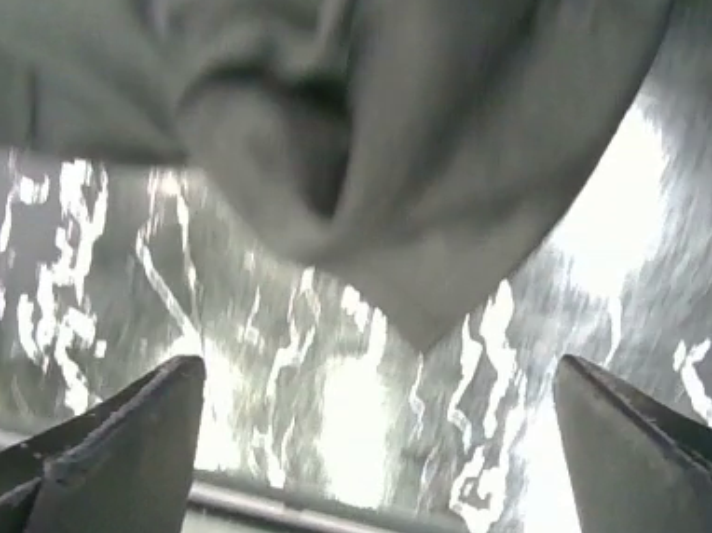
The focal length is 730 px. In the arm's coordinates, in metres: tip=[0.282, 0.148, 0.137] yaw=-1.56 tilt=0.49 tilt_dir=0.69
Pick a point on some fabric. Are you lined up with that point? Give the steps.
Fabric: at (388, 25)
Spot straight below the gripper: (493, 173)
Offset right in the picture ≈ -0.036 m
Offset up in the picture ≈ 0.047 m
Picture right, in the arm's axes = (cos(yaw), sin(yaw)) = (cos(-1.56), sin(-1.56)) = (0.011, -1.000)
Picture up, in the arm's axes = (-sin(yaw), cos(yaw)) = (1.000, 0.011)
Move = offset right * picture right + offset up * picture up = -0.036 * (0.011, -1.000) + 0.047 * (1.000, 0.011) = (0.047, 0.037) m
Goal = tip + move = (0.282, 0.148) + (0.047, 0.037) = (0.329, 0.185) m
Length of the move = sqrt(0.047^2 + 0.037^2) = 0.060 m
Lined up (within 0.02 m)? 0.060 >= 0.02, so no
